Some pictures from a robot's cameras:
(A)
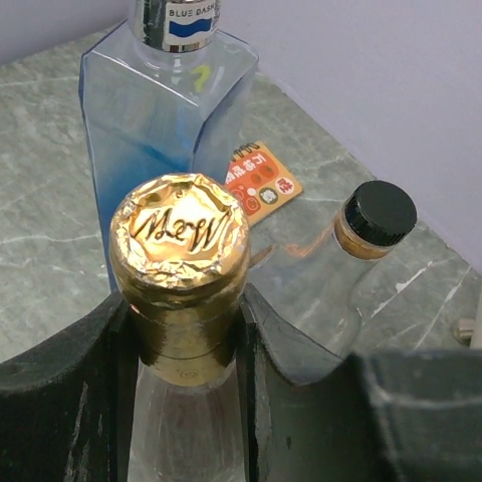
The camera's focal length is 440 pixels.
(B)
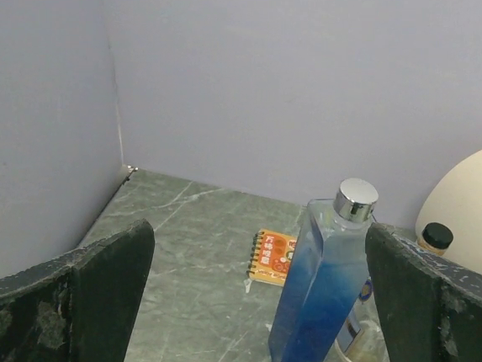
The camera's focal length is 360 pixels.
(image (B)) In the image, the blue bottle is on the right.
